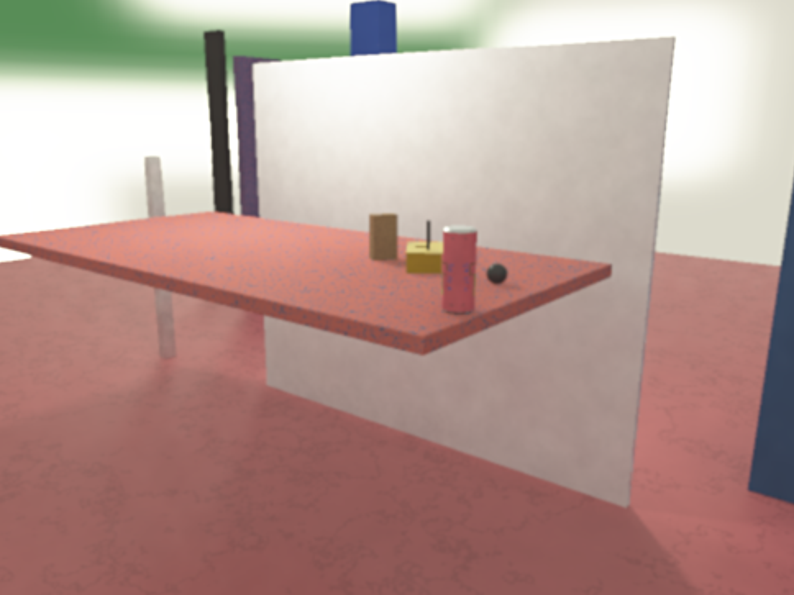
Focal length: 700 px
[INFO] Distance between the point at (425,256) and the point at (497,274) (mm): 170 mm
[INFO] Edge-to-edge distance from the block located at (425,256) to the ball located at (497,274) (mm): 94 mm
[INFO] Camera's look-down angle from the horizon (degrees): 14 degrees
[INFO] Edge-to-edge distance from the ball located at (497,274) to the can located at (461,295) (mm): 168 mm
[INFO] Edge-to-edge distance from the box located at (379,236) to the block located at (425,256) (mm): 23 mm
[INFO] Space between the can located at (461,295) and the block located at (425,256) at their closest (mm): 257 mm
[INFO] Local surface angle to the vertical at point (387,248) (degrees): 0 degrees
